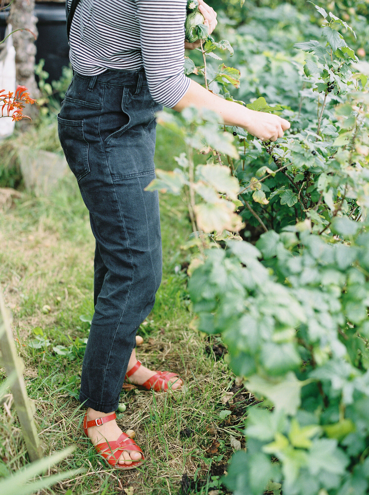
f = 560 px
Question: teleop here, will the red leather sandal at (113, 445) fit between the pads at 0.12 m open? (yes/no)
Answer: Yes

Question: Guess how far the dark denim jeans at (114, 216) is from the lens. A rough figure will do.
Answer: Approximately 1.4 m

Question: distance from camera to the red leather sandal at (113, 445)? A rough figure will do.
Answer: Approximately 1.5 m

